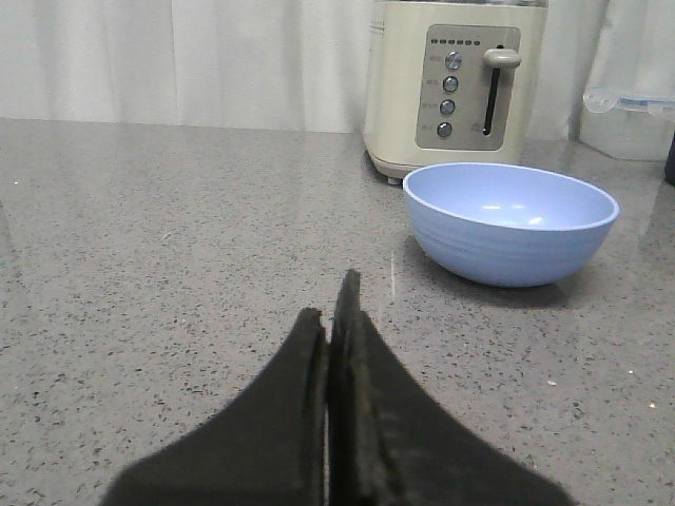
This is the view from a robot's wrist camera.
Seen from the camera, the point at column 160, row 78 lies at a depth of 0.724m.
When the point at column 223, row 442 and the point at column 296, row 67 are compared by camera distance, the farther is the point at column 296, row 67.
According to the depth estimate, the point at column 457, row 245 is 0.303m from the camera.
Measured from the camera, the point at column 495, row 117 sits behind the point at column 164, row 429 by 0.270m.
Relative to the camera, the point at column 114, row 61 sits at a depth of 0.714m.
